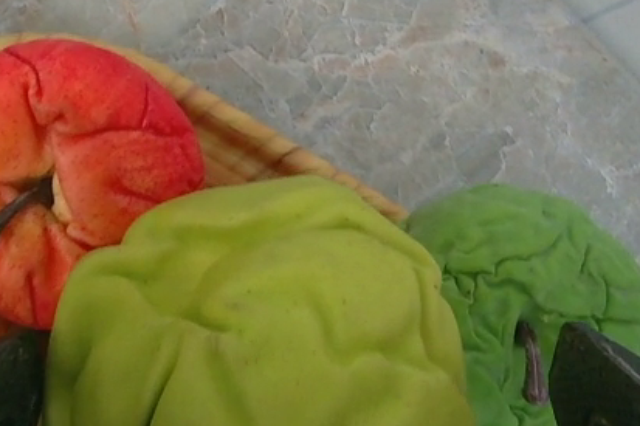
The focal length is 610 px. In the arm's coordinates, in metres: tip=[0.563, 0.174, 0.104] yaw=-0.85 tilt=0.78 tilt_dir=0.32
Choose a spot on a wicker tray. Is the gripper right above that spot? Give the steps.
Wicker tray: pixel (233, 126)
Going straight down, the gripper lands at: (299, 357)
Offset right in the image ≈ 0.006 m, ignoring height (the point only appears left of the landing spot because of the viewpoint)
Offset up in the image ≈ 0.056 m
Image right, in the arm's axes = (cos(yaw), sin(yaw)) = (cos(-0.85), sin(-0.85)) = (0.660, -0.751)
Image up, in the arm's axes = (-sin(yaw), cos(yaw)) = (0.751, 0.660)
Move = offset right × image right + offset up × image up = 0.006 × (0.660, -0.751) + 0.056 × (0.751, 0.660) = (0.046, 0.032) m
Goal = tip + move = (0.563, 0.174) + (0.046, 0.032) = (0.609, 0.206) m
Distance to move = √(0.046² + 0.032²) = 0.056 m
Lined up (within 0.02 m)? 0.056 ≥ 0.02, so no
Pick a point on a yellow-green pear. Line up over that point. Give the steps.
Yellow-green pear: pixel (267, 367)
Going straight down, the gripper lands at: (299, 357)
Offset right in the image ≈ -0.012 m
Offset up in the image ≈ 0.001 m
Image right, in the arm's axes = (cos(yaw), sin(yaw)) = (cos(-0.85), sin(-0.85)) = (0.660, -0.751)
Image up, in the arm's axes = (-sin(yaw), cos(yaw)) = (0.751, 0.660)
Move = offset right × image right + offset up × image up = -0.012 × (0.660, -0.751) + 0.001 × (0.751, 0.660) = (-0.007, 0.010) m
Goal = tip + move = (0.563, 0.174) + (-0.007, 0.010) = (0.556, 0.184) m
Distance to move = √((-0.007)² + 0.010²) = 0.012 m
Lined up before moving (within 0.02 m)? 0.012 < 0.02, so yes
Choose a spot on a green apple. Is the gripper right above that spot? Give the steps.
Green apple: pixel (530, 290)
Going straight down, the gripper lands at: (299, 357)
Offset right in the image ≈ 0.056 m
Offset up in the image ≈ 0.011 m
Image right, in the arm's axes = (cos(yaw), sin(yaw)) = (cos(-0.85), sin(-0.85)) = (0.660, -0.751)
Image up, in the arm's axes = (-sin(yaw), cos(yaw)) = (0.751, 0.660)
Move = offset right × image right + offset up × image up = 0.056 × (0.660, -0.751) + 0.011 × (0.751, 0.660) = (0.045, -0.035) m
Goal = tip + move = (0.563, 0.174) + (0.045, -0.035) = (0.608, 0.139) m
Distance to move = √(0.045² + (-0.035)²) = 0.057 m
Lined up (within 0.02 m)? 0.057 ≥ 0.02, so no
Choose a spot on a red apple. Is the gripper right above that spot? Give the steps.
Red apple: pixel (41, 168)
Going straight down, the gripper lands at: (299, 357)
Offset right in the image ≈ -0.041 m
Offset up in the image ≈ 0.032 m
Image right, in the arm's axes = (cos(yaw), sin(yaw)) = (cos(-0.85), sin(-0.85)) = (0.660, -0.751)
Image up, in the arm's axes = (-sin(yaw), cos(yaw)) = (0.751, 0.660)
Move = offset right × image right + offset up × image up = -0.041 × (0.660, -0.751) + 0.032 × (0.751, 0.660) = (-0.003, 0.052) m
Goal = tip + move = (0.563, 0.174) + (-0.003, 0.052) = (0.560, 0.226) m
Distance to move = √((-0.003)² + 0.052²) = 0.052 m
Lined up (within 0.02 m)? 0.052 ≥ 0.02, so no
